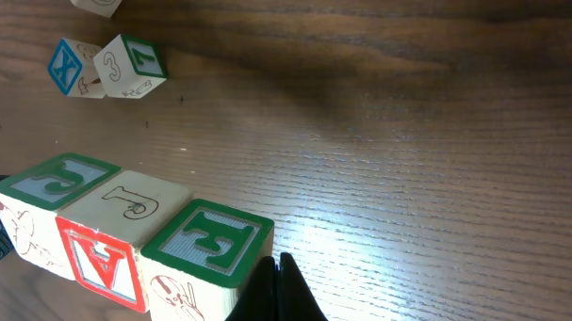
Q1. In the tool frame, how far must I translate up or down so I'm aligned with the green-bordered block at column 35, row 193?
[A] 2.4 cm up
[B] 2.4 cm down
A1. A

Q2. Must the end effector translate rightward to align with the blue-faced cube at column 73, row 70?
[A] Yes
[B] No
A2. B

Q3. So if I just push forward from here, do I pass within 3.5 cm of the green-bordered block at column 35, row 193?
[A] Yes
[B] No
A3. B

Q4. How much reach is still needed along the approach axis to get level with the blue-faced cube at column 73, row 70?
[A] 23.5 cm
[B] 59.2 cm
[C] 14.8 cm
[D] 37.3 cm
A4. C

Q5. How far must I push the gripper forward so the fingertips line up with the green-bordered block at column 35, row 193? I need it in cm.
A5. 1.2 cm

